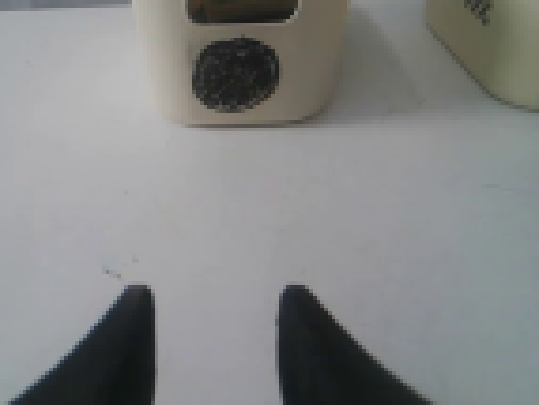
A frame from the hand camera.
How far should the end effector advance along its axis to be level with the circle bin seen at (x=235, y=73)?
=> 12.5 inches
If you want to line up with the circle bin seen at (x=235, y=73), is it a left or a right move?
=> right
